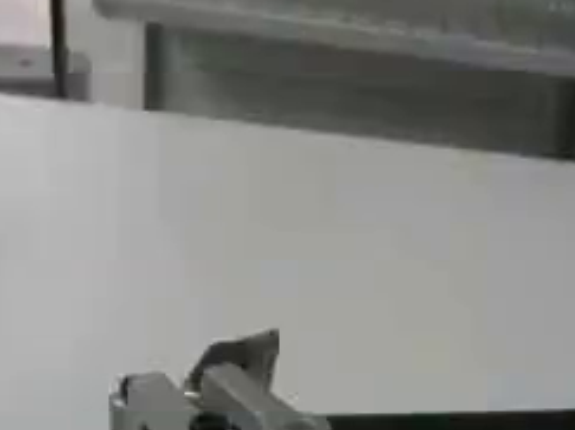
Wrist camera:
Of the pair point (195, 126) and point (230, 112), the one farther out is point (230, 112).
The Euclidean distance from point (102, 17) to point (195, 126) measures 0.80 m.
Relative to point (102, 17), point (438, 81) is further back by 0.26 m.
The z-distance from the camera to point (457, 27) is 1.35 m.
Taking point (209, 168) as the reference, point (353, 98) is farther away by 1.11 m.
Measured point to point, point (209, 168) and point (230, 112) are 1.19 m apart.
The estimated distance from point (438, 81) to point (353, 98) is 0.19 m.
